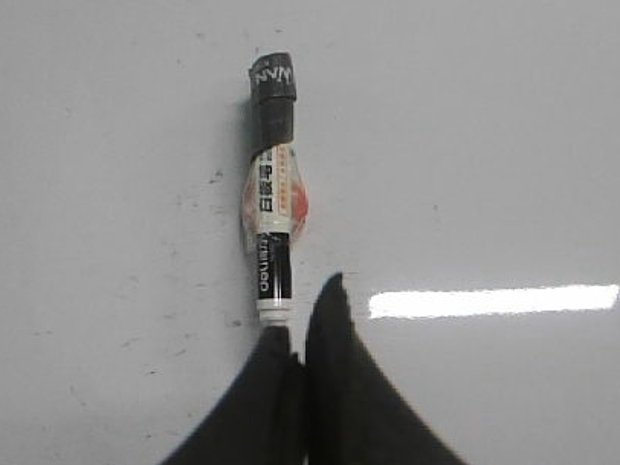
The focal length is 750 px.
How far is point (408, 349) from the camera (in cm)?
33.1
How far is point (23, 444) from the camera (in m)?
0.325
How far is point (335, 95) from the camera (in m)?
0.352
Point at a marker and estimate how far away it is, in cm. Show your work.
Position in the image: (274, 199)
Opposite edges: (246, 189), (304, 189)
Apparent span = 304 - 246 = 58 px
Physical span ≈ 2.6 cm
Depth = focal length × physical span / apparent span = 750 × 2.6 / 58 = 33.6 cm
